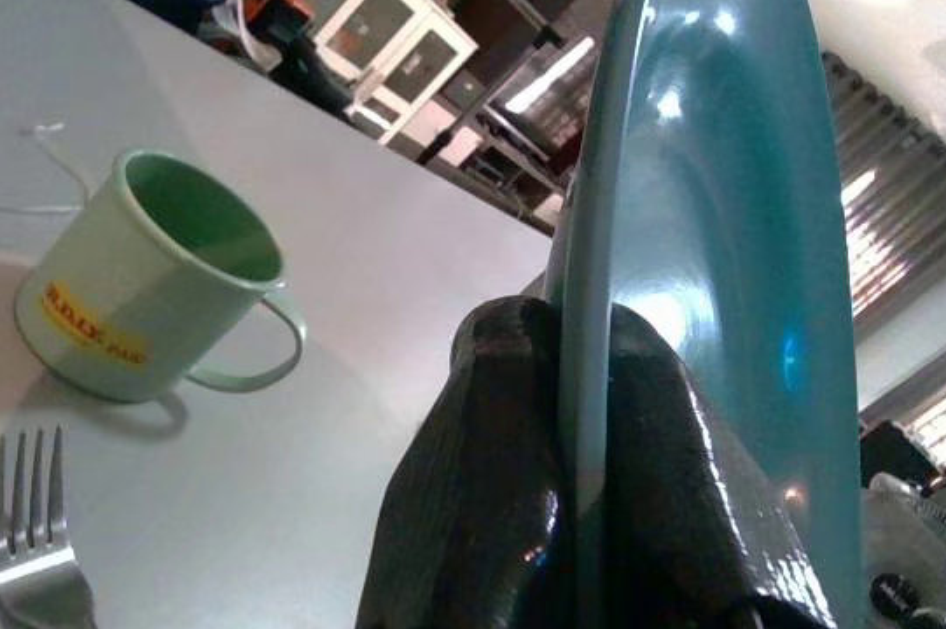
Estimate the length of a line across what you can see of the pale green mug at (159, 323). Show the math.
Real size ~ 10.2 cm
Edge pixels: (103, 398), (247, 207)
Size in pixels = sqrt((247 - 103)**2 + (398 - 207)**2) = 239 px
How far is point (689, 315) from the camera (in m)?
0.179
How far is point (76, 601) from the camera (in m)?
0.221
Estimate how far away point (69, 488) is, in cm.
25.0
